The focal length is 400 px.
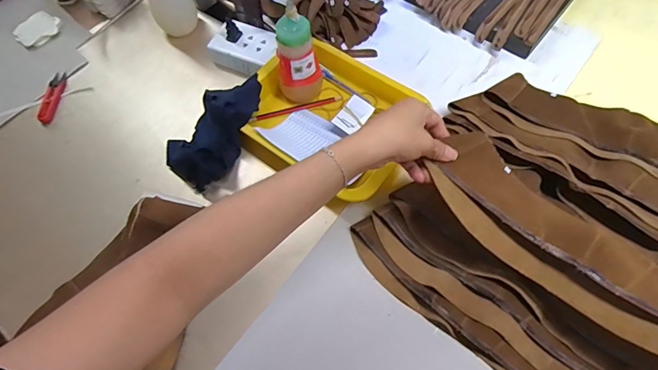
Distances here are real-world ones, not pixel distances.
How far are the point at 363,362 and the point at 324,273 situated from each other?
0.108 m

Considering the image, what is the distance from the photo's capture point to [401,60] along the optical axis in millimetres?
630

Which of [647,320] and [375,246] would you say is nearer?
[647,320]

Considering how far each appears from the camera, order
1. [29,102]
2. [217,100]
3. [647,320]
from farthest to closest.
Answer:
[29,102], [217,100], [647,320]

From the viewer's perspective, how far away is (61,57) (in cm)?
68.0

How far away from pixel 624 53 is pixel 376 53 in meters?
0.385

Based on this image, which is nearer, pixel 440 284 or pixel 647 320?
pixel 647 320

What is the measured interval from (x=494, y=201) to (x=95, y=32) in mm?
717

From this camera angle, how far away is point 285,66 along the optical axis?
54.9 centimetres

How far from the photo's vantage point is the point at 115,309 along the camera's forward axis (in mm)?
283

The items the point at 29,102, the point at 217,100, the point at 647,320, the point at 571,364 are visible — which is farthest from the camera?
the point at 29,102

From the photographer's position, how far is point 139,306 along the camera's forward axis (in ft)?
0.961

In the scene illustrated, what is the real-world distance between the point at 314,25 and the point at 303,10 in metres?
0.033

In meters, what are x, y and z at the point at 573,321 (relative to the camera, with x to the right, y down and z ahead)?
(0.268, 0.149, 0.430)

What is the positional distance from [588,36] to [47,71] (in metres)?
0.890

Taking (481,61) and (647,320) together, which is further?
(481,61)

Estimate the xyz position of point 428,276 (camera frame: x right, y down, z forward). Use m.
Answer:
(0.116, 0.106, 0.460)

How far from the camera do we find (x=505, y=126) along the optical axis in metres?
0.528

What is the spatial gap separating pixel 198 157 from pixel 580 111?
53.0 cm

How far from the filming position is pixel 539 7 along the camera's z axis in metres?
0.627

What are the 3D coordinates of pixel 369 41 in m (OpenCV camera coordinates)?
(0.068, -0.237, 0.648)

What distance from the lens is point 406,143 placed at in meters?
0.375

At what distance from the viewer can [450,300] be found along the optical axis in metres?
0.447
